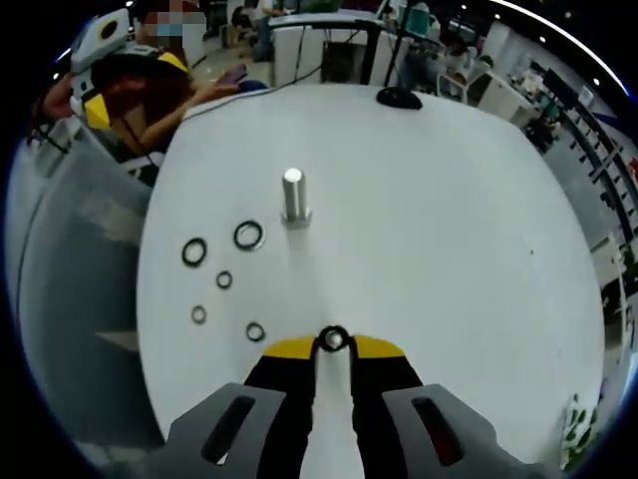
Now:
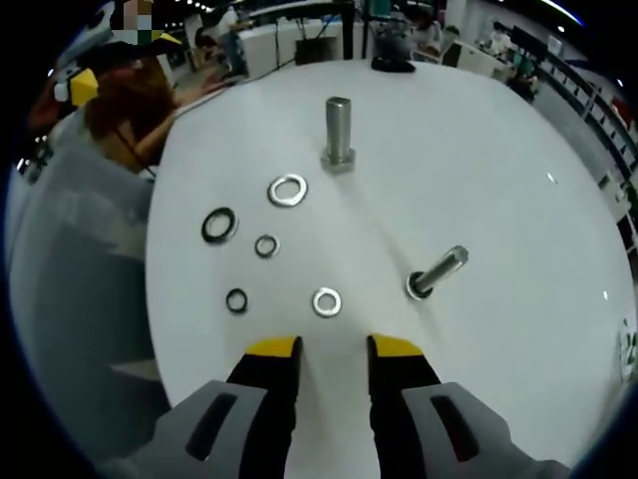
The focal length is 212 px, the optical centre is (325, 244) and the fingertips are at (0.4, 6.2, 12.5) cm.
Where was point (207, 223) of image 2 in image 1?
[187, 248]
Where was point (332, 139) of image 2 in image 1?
[288, 203]
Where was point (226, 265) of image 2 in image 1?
[196, 286]
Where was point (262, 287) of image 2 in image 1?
[217, 311]
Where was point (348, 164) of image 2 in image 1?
[304, 222]
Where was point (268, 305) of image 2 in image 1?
[219, 325]
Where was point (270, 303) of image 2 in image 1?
[221, 324]
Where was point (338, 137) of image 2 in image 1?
[294, 203]
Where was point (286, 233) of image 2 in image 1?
[241, 273]
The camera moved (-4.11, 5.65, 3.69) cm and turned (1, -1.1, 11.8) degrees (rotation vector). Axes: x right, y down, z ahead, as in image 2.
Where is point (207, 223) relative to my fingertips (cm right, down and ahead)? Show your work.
Match in image 1: (187, 248)
Lens distortion: too large to triangulate
Depth by eye ≈ 16.7 cm
Right of the camera ≈ -10.5 cm
Down from the camera ≈ -1.9 cm
From the fingertips = (right, down, depth) − fingertips = (-10.5, -1.9, 16.7) − (0.4, 6.2, 12.5) = (-10.9, -8.1, 4.2) cm
Between the fingers? no
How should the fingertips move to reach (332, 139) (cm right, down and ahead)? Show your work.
Match in image 1: (288, 203)
Lens distortion: too large to triangulate
Depth by eye ≈ 15.7 cm
Right of the camera ≈ 0.5 cm
Down from the camera ≈ -8.5 cm
From the fingertips = (right, down, depth) − fingertips = (0.5, -8.5, 15.7) − (0.4, 6.2, 12.5) = (0.1, -14.7, 3.2) cm
Between the fingers? no
